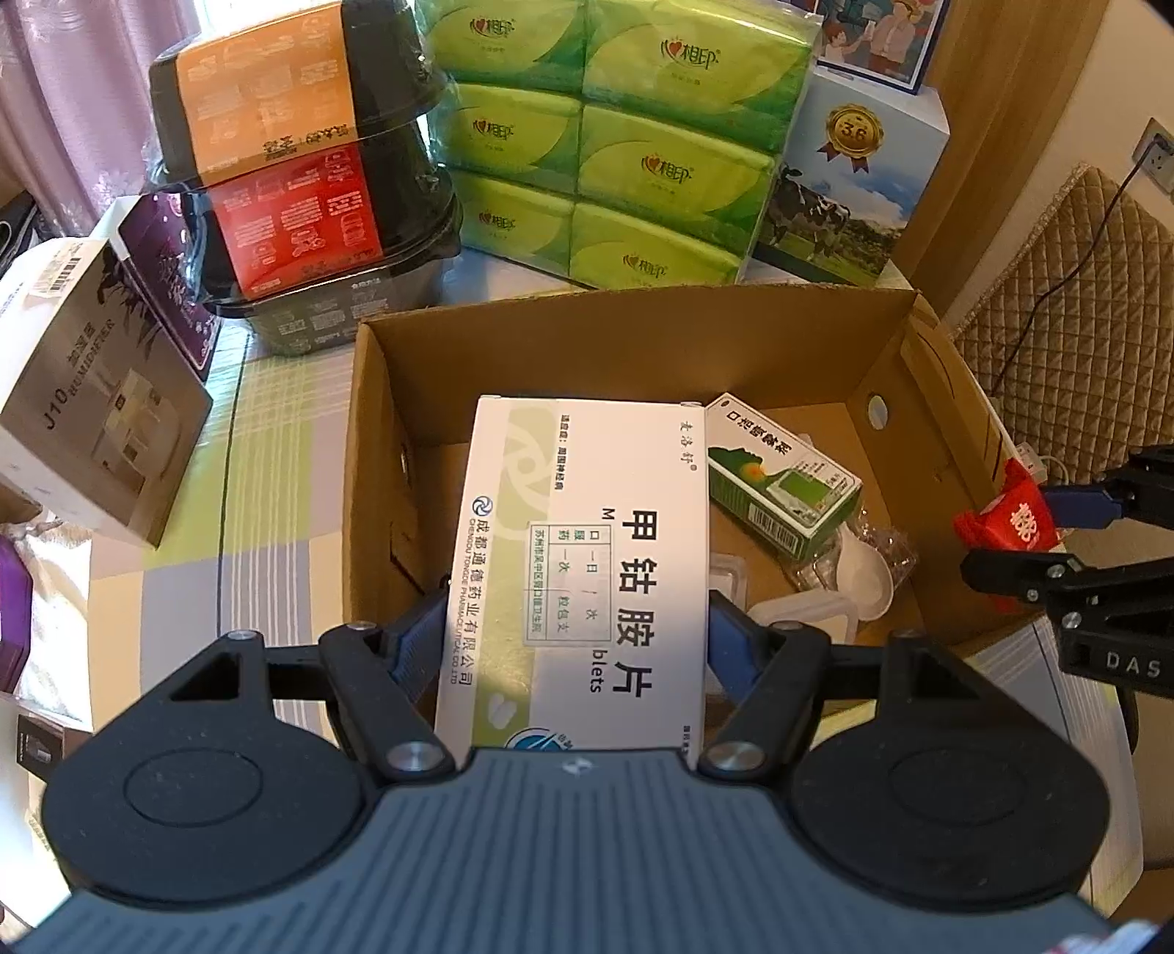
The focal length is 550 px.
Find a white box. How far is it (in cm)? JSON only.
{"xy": [580, 564], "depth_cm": 14.3}
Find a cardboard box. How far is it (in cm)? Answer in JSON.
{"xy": [136, 392], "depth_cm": 27.6}
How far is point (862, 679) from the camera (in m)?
0.087
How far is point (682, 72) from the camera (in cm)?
25.3
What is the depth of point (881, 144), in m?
0.320
